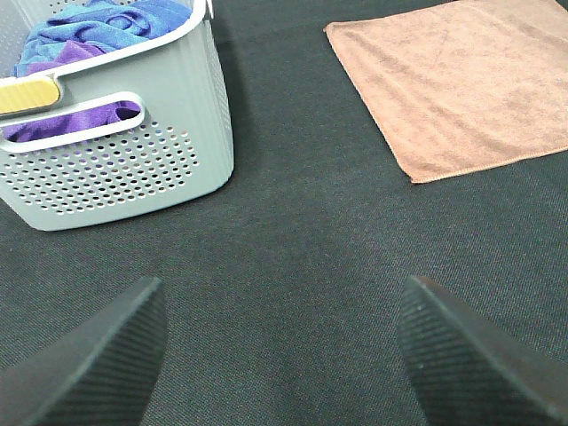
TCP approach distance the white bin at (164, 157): 12.0 in
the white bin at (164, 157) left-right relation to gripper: left
